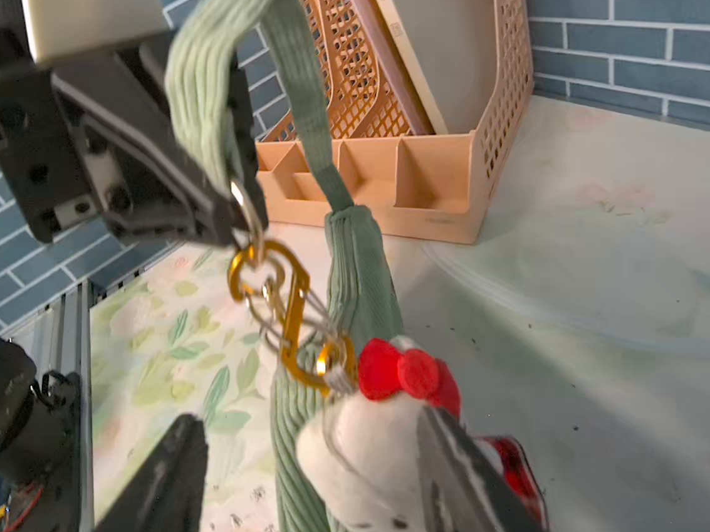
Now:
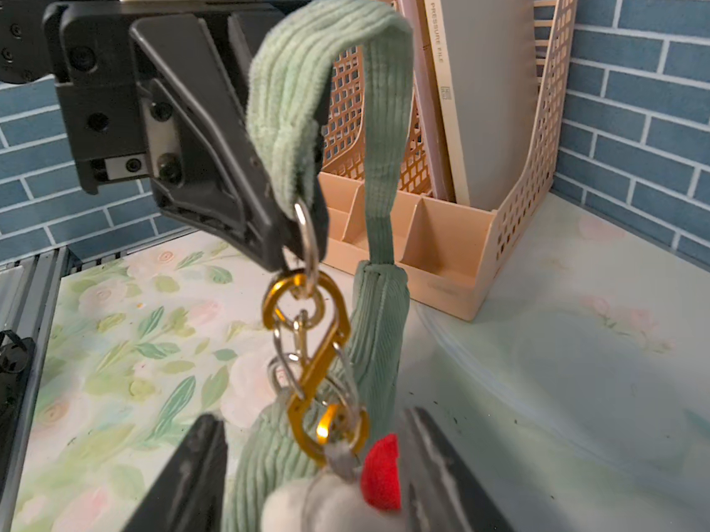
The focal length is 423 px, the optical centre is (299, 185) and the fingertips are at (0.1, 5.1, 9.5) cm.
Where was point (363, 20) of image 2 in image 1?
[247, 7]
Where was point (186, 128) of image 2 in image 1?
[123, 154]
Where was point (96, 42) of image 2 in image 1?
[21, 98]
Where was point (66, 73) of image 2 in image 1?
out of view
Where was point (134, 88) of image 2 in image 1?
[66, 132]
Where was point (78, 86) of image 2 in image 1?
[13, 145]
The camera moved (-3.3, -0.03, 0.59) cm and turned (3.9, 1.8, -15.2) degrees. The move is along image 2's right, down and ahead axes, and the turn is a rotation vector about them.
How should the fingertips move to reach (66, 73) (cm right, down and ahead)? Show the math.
Match in image 1: out of view, so can't triangulate
Depth ≈ 14.3 cm
Right of the camera ≈ -7.9 cm
Down from the camera ≈ -3.6 cm
Offset = (right, down, depth) − fingertips = (-7.9, -3.6, 14.3) − (0.1, 5.1, 9.5) = (-8.0, -8.7, 4.8) cm
Between the fingers? no
